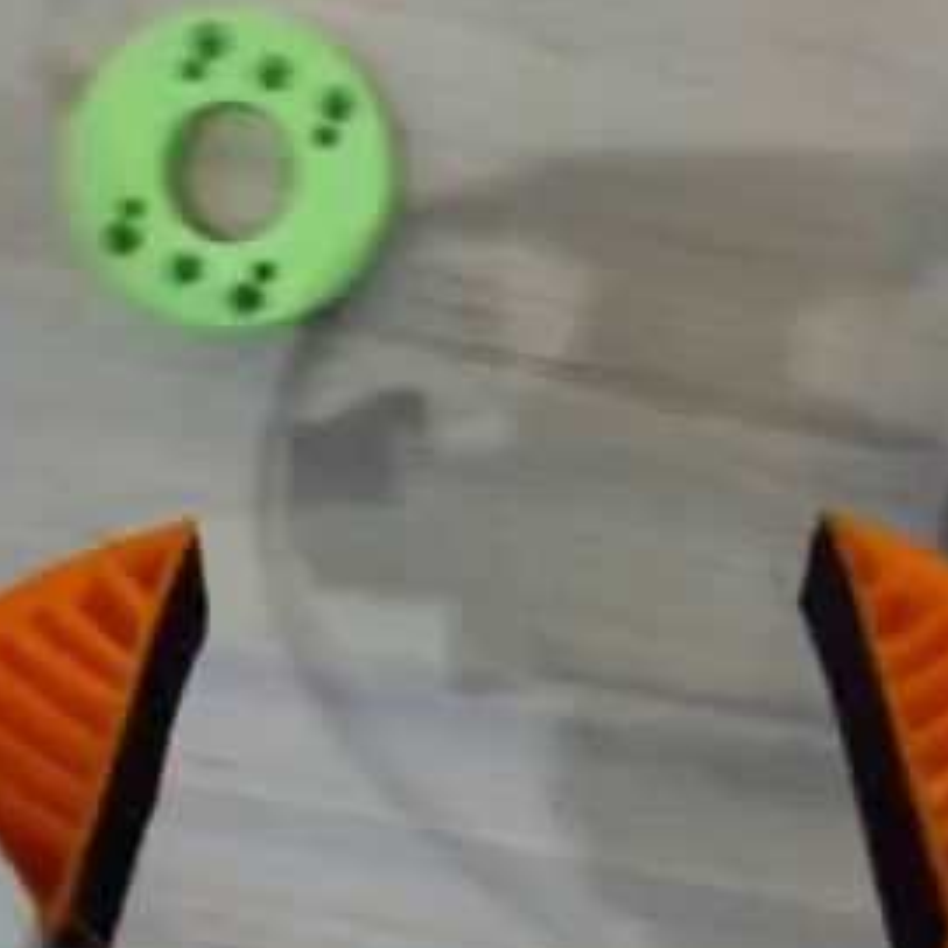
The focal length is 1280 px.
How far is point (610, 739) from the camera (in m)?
0.397
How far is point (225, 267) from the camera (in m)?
0.353
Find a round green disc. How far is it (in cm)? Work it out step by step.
Location: (218, 57)
Opposite edges: (64, 167), (397, 167)
Size in the image = 397 - 64 = 333 px
Physical size ≈ 9.1 cm
Distance = focal length × physical size / size in the image = 1280 × 9.1 / 333 = 35.0 cm
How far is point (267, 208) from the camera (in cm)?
36.8
